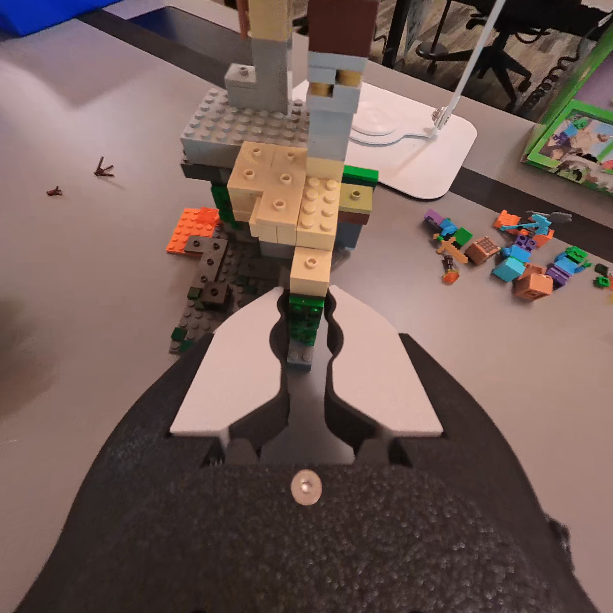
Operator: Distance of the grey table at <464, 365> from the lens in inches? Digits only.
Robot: 7.1
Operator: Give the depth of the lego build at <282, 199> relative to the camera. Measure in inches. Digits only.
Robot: 4.2
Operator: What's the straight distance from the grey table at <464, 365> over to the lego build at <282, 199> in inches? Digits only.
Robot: 6.6
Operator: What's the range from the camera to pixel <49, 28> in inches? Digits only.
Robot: 14.8
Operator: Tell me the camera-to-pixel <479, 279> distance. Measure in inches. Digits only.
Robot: 8.5
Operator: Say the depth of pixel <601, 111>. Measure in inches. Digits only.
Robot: 9.2
